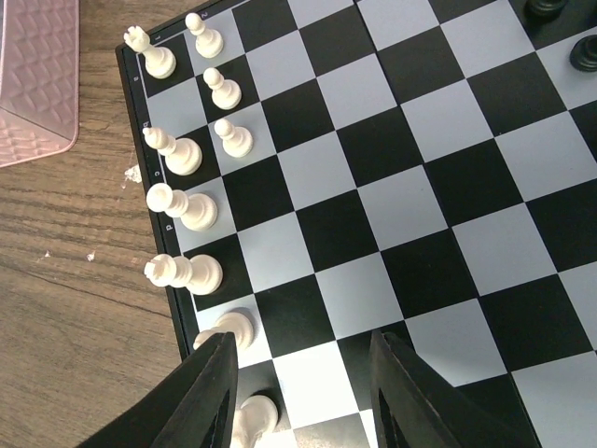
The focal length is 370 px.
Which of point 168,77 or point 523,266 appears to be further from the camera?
point 168,77

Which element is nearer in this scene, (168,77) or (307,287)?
(307,287)

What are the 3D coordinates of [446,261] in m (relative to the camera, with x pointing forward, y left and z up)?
(0.158, -0.065, -0.016)

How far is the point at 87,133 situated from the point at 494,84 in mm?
241

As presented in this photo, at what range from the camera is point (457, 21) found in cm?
17.4

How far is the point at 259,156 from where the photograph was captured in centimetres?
18.7

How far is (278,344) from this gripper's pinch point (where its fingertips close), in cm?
7.9

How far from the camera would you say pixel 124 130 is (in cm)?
23.2

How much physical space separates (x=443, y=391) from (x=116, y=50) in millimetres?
253

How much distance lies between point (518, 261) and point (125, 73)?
0.233m

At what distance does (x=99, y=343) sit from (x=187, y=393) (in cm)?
18.0

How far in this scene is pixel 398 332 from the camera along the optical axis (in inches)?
6.23

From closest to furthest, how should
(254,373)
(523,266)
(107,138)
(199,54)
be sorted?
(523,266), (254,373), (199,54), (107,138)

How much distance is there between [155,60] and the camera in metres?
0.201

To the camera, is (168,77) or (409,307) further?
(168,77)

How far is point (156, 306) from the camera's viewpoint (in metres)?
0.207

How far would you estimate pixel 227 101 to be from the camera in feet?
0.629

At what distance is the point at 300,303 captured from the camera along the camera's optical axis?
0.171 metres

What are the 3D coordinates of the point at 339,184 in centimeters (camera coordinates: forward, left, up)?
(17.5, -2.0, 1.9)

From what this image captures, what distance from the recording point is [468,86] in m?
0.168

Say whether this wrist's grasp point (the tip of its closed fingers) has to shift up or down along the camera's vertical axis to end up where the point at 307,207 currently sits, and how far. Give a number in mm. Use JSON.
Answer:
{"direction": "up", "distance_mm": 42}

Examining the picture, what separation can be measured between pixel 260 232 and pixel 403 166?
7.5 centimetres

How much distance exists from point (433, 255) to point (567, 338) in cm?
6.0

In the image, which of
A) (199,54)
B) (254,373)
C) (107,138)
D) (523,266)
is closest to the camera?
(523,266)

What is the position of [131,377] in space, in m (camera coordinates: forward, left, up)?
(0.204, 0.093, -0.087)

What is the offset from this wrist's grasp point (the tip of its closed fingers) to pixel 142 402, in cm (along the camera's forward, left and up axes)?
(-3.5, 2.7, 0.5)

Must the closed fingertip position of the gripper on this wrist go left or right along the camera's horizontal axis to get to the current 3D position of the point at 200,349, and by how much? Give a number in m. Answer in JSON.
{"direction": "left", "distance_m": 0.023}
